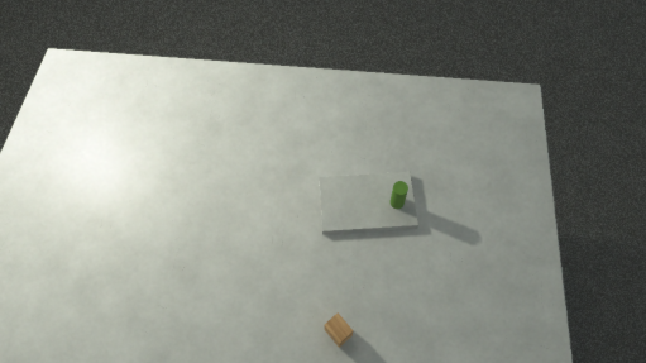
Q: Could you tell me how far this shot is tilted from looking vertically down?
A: 26°.
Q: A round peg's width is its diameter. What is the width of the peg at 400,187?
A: 23 mm.
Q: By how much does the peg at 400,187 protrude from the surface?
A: 55 mm.
